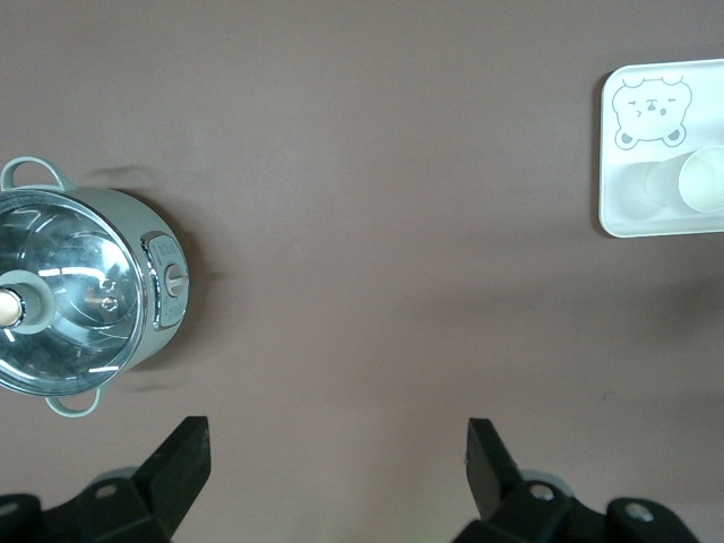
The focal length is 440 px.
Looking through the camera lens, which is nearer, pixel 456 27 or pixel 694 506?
pixel 456 27

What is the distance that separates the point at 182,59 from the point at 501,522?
0.649 m

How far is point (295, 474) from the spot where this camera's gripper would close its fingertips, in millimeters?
568

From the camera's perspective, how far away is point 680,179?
0.506m

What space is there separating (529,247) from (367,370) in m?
0.289

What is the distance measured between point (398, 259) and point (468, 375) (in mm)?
198

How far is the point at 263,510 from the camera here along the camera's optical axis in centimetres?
68.1

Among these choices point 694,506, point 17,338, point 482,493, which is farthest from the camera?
point 694,506

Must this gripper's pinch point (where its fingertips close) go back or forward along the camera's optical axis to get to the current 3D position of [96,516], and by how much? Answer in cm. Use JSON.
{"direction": "back", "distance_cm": 6.9}

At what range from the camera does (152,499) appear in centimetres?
11.4

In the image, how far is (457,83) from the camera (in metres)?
0.574

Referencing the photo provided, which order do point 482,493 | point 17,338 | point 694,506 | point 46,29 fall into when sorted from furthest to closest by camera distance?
1. point 694,506
2. point 46,29
3. point 17,338
4. point 482,493

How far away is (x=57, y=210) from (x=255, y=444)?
41.2 centimetres

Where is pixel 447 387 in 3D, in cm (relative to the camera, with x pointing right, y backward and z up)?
(12.0, -64.1, -16.2)

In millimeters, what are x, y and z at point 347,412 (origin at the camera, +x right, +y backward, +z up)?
(-26, -651, -202)

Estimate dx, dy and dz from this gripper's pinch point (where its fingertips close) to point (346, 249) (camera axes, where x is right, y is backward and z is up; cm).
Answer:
(-1.6, -44.7, 10.0)

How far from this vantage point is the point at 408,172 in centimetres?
59.3

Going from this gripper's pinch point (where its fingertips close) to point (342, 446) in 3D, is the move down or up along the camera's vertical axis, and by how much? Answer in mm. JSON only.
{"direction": "down", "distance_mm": 194}

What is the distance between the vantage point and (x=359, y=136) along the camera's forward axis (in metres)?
0.587

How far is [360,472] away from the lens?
66.6cm

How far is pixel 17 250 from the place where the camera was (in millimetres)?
522

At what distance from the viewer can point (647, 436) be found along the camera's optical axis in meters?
0.648

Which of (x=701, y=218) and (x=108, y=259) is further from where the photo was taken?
(x=701, y=218)

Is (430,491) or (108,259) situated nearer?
(108,259)

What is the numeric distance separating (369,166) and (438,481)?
478 millimetres

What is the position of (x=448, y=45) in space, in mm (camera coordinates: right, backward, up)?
(108, -567, 300)

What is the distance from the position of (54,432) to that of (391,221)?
1.982 ft
